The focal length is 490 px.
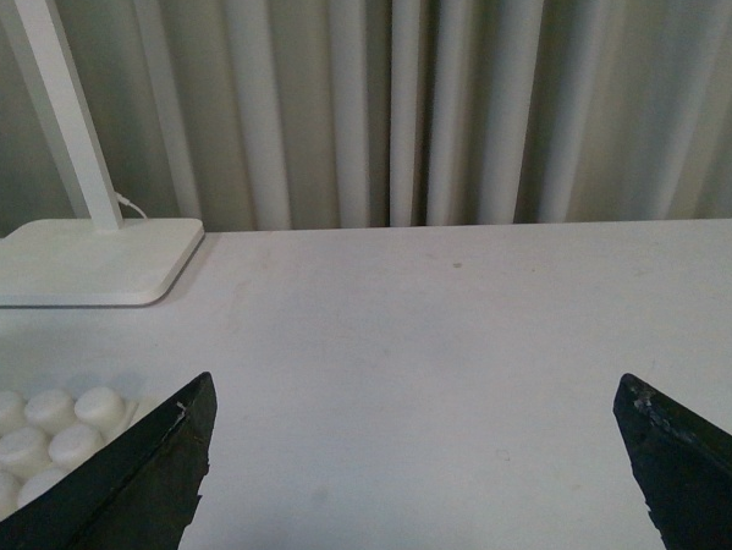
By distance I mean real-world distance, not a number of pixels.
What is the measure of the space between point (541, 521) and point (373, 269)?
0.282 m

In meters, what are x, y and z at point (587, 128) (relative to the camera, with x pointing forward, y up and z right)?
(0.544, 0.164, 0.249)

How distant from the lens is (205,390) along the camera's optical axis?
0.096 meters

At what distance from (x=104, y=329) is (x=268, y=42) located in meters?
0.320

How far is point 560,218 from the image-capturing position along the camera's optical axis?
59.6cm

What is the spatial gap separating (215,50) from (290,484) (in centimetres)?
45.0

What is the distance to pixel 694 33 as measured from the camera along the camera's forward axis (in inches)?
19.95

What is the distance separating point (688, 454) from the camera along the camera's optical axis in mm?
79

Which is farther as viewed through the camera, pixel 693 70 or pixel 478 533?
pixel 693 70

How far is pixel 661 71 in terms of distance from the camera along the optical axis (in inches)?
21.20

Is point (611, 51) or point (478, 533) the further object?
point (611, 51)

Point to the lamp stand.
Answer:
[84,258]

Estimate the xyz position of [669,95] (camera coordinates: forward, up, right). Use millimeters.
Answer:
(545, 202, 343)

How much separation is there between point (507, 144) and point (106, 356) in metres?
0.453

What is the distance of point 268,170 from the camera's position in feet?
1.868

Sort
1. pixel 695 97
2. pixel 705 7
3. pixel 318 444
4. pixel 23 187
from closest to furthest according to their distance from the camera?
pixel 318 444 < pixel 705 7 < pixel 695 97 < pixel 23 187

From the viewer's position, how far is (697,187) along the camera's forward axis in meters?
0.612

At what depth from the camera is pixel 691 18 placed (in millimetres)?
504
